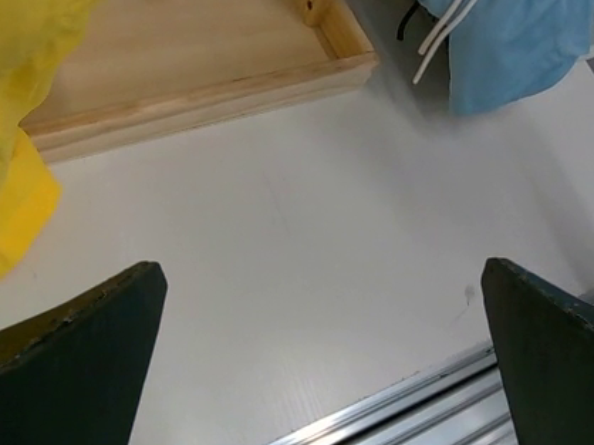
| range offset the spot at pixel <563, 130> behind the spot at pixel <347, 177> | 16.6 cm |
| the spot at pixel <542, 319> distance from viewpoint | 11.0 cm |
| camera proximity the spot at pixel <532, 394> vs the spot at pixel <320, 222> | The spot at pixel <532, 394> |
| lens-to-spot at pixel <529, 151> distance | 73.7 cm |
